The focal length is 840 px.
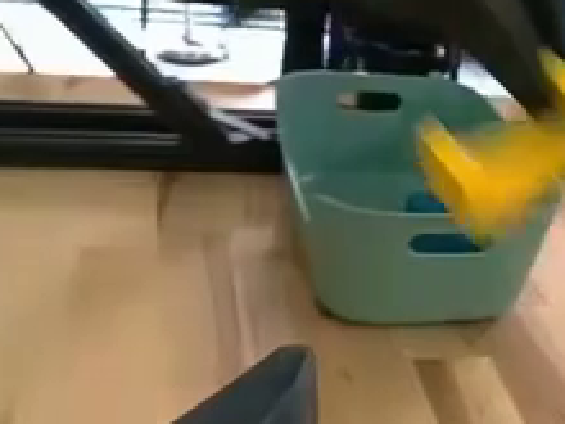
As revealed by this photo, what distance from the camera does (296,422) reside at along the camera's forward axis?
3.62 inches

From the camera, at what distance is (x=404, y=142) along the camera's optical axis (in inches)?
24.14

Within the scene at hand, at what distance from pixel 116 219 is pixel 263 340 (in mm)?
150

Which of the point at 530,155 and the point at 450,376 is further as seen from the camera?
the point at 450,376

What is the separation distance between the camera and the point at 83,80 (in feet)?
2.341

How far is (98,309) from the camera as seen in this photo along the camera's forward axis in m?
0.464

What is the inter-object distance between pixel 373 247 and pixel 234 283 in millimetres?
101

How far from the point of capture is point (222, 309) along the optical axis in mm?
471

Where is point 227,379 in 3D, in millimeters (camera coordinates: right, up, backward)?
(-25, -82, -420)

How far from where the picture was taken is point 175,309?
46.8 centimetres

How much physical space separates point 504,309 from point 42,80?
1.396 ft

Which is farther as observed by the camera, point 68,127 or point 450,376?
point 68,127

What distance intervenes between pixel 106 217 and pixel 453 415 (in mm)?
261

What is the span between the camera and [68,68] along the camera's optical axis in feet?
2.398

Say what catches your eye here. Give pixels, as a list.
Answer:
- teal bin (417,194)

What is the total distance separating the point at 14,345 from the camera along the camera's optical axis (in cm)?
43.4

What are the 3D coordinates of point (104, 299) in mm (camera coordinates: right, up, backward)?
(-94, -48, -472)

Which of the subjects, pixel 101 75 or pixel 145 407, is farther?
pixel 101 75
